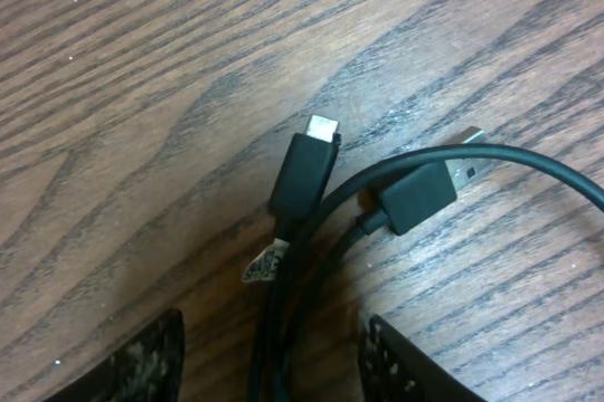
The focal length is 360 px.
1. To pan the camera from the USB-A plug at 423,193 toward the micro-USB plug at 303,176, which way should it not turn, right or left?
Right.
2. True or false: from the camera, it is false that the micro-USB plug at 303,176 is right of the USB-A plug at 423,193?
True.
